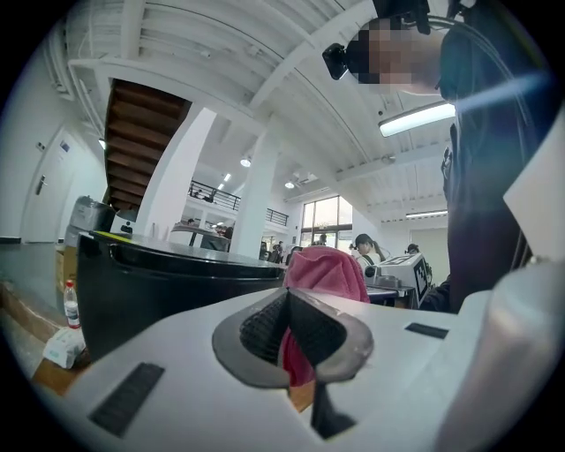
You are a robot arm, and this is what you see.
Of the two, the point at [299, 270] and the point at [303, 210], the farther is the point at [303, 210].
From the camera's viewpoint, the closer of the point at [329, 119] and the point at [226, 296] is the point at [226, 296].
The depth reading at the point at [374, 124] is 1.28 m.
